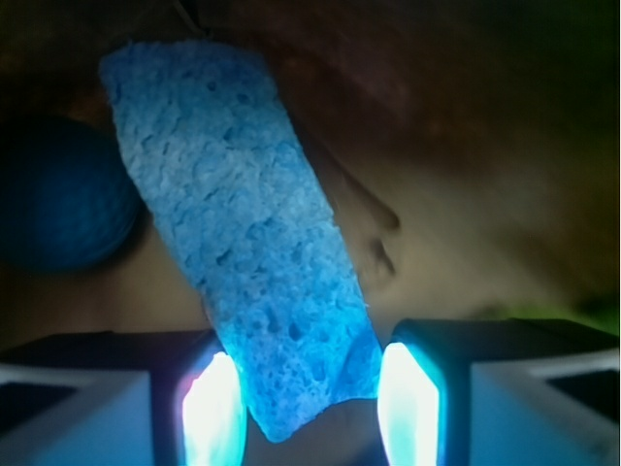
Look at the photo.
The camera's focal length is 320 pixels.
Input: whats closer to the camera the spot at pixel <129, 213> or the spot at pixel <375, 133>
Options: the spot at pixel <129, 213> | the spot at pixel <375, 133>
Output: the spot at pixel <129, 213>
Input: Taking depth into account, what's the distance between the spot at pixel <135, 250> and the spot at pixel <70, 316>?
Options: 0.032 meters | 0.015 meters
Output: 0.032 meters
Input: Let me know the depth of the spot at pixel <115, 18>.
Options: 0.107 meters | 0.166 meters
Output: 0.107 meters
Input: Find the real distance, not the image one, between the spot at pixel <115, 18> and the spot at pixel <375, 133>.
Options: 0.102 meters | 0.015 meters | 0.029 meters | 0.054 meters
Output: 0.102 meters
